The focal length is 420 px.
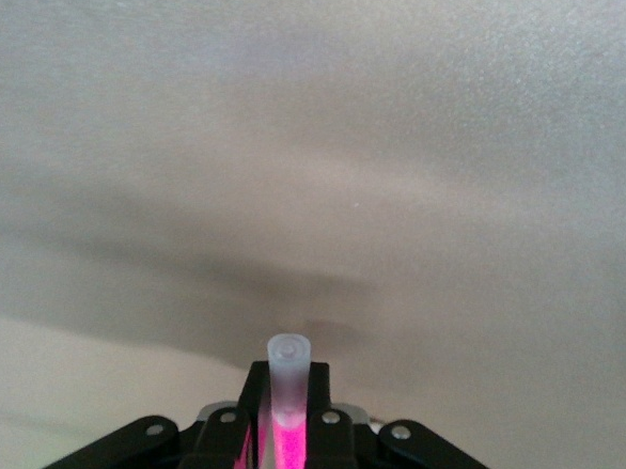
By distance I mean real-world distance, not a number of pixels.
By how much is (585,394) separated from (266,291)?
0.451ft

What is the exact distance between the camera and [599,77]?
0.371 feet

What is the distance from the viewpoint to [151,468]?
10.4cm

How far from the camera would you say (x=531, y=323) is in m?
0.152

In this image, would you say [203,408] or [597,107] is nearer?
[597,107]

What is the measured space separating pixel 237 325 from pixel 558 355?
126 mm

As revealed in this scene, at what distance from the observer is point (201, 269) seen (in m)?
0.154

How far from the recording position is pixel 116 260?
0.155 m

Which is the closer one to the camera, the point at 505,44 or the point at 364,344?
the point at 505,44

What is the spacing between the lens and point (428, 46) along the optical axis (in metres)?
0.113

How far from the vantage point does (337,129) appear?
0.126 meters

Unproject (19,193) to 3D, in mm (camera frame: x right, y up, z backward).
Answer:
(-103, 14, -146)

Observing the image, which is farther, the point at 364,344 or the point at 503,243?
the point at 364,344

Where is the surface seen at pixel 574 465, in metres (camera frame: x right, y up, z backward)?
(0.121, -0.107, -0.186)

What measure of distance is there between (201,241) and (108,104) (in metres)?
0.053

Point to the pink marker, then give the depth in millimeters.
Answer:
(287,412), 152 millimeters

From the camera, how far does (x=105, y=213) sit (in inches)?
5.76

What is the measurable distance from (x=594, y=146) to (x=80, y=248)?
6.92 inches
